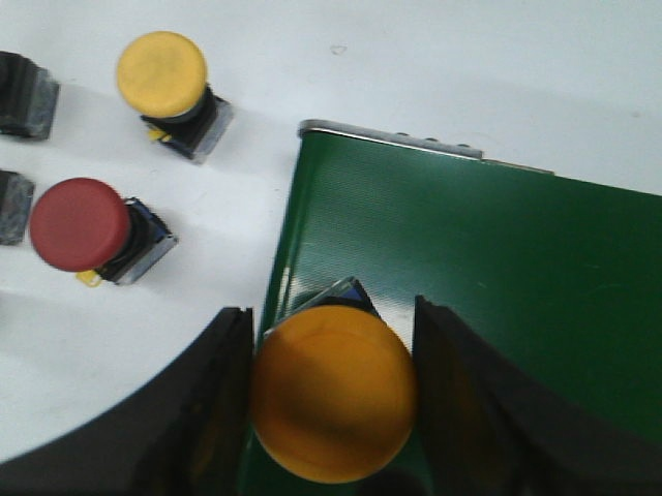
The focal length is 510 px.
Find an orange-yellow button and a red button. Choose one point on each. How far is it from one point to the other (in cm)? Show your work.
Orange-yellow button: pixel (334, 386), depth ≈ 11.2 cm
Red button: pixel (79, 221), depth ≈ 20.3 cm
Offset in the image plane ≈ 10.8 cm
Depth offset = 20.3 - 11.2 = 9.1 cm
Distance = √(offset in the image plane² + depth offset²) = √(10.8² + 9.1²) = 14.1 cm
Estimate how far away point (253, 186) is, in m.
0.286
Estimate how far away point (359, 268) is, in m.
0.212
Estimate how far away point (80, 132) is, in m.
0.286
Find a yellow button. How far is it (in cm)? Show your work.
Position in the image: (161, 67)
Edge pixels: (117, 74), (206, 74)
Apparent span = 206 - 117 = 89 px
Actual span ≈ 3.7 cm
Distance from the camera = focal length · actual span / apparent span = 510 · 3.7 / 89 = 21.2 cm
